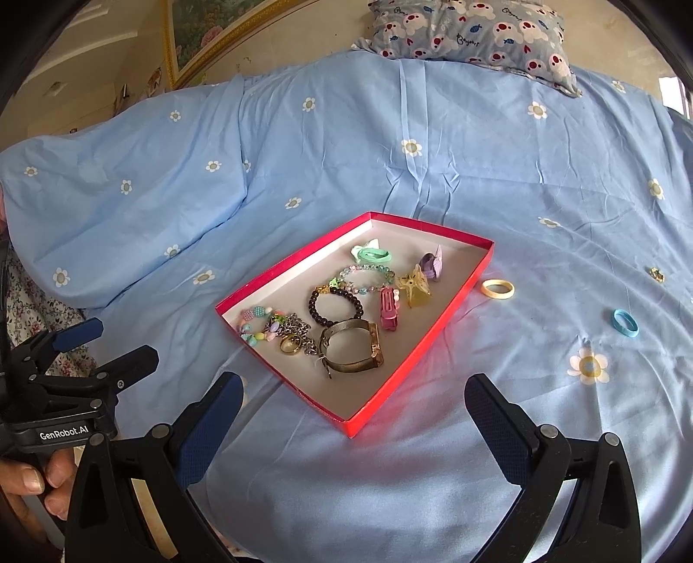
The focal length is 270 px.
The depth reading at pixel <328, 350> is 240 mm.
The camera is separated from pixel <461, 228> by 383 mm.
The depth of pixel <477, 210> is 432 mm.
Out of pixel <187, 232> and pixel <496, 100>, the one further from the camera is pixel <187, 232>.
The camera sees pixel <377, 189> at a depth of 552 mm.
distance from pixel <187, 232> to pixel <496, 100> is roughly 837 mm
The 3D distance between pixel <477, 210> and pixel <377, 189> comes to 225 mm.
